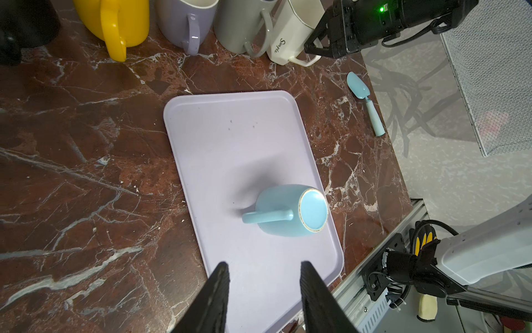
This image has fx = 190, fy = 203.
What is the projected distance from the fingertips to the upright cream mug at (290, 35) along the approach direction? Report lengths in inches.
approx. 13.3 in
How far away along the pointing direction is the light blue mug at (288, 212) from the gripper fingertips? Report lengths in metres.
approx. 0.139 m
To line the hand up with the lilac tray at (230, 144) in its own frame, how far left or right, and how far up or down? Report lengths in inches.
2.3 in to the left, 1.2 in down
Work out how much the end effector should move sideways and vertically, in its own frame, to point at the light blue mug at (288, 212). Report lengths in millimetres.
34 mm to the right, 79 mm down
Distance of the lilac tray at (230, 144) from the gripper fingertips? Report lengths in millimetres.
approx. 259 mm
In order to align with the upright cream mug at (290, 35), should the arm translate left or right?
right
